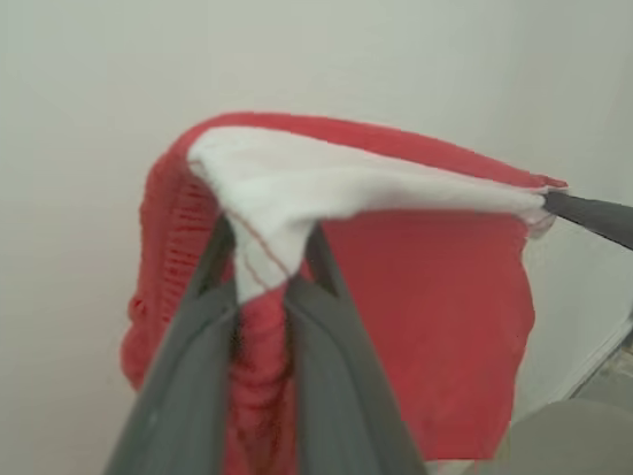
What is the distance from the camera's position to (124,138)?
0.291 metres

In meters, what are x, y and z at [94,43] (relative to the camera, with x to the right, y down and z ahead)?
(-0.110, -0.096, 0.259)

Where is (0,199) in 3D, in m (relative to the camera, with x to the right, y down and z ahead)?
(-0.152, -0.018, 0.252)

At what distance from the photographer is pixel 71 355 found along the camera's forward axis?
308 mm

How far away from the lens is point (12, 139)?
9.69 inches

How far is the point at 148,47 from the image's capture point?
0.282 m

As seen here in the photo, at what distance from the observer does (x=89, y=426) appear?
0.331 metres

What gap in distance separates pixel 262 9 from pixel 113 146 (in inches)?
5.00

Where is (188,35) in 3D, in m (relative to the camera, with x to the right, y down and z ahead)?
(-0.071, -0.113, 0.299)

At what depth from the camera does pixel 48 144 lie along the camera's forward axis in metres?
0.261

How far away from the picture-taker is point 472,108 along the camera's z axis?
20.88 inches

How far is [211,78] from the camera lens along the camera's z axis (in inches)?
12.62

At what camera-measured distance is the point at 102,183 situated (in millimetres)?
291
